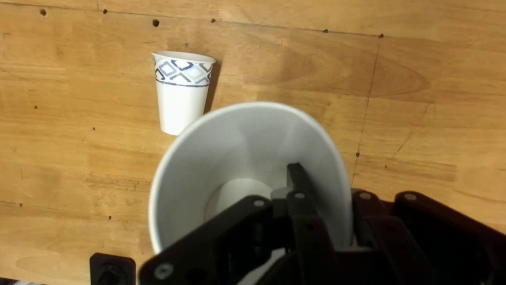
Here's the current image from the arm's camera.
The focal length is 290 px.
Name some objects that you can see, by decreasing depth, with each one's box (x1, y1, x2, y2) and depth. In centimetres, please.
1. black plastic part: [89, 253, 136, 285], 48.4 cm
2. white paper cup: [152, 51, 215, 135], 33.6 cm

